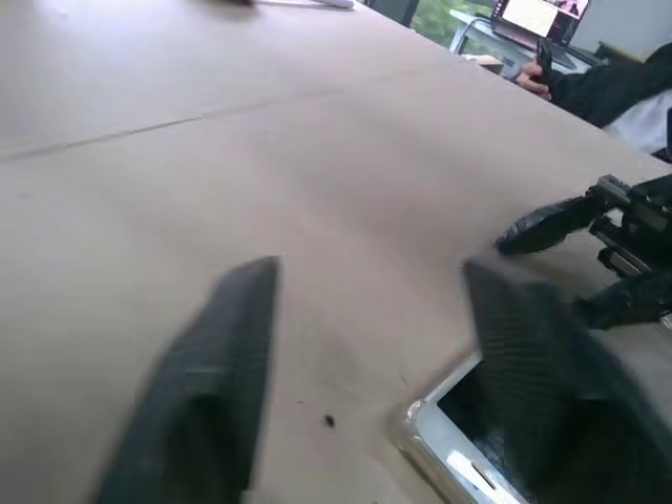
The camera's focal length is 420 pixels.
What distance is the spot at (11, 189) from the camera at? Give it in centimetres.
The spot at (11, 189) sits about 16.6 centimetres away.
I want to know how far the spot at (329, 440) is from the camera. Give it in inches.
The camera is 5.1 inches from the spot at (329, 440).
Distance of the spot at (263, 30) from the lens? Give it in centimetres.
Maybe 43.8 centimetres.
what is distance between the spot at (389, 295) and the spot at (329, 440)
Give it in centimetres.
Roughly 7.7 centimetres.
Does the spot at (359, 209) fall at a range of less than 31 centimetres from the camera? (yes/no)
yes
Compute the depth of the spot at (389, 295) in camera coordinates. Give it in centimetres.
19.0 centimetres.
